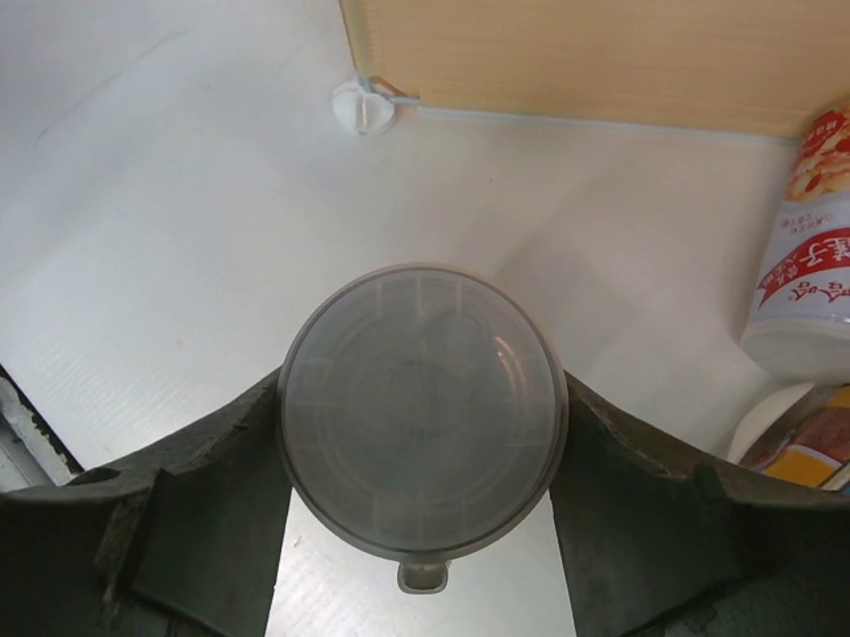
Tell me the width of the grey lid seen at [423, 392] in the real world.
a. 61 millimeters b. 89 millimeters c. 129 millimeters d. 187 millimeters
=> a
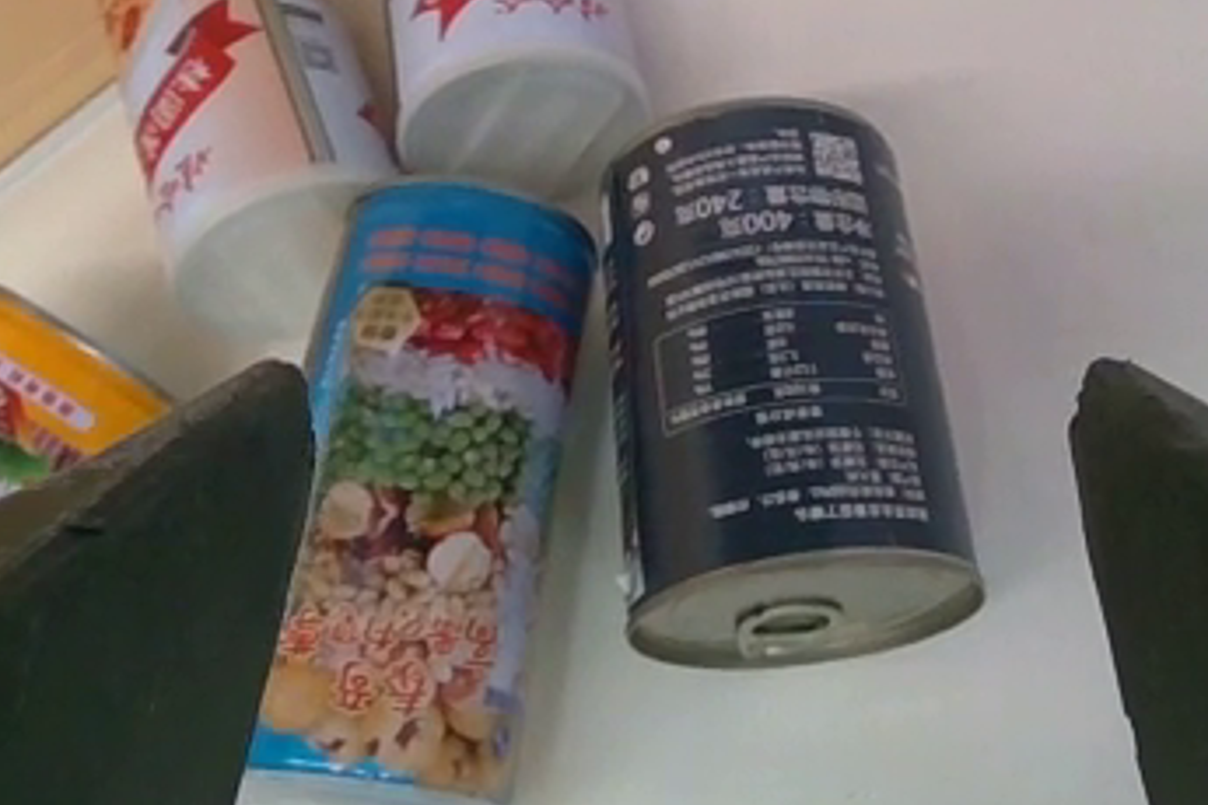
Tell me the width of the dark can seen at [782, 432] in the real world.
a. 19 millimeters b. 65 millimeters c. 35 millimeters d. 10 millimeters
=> b
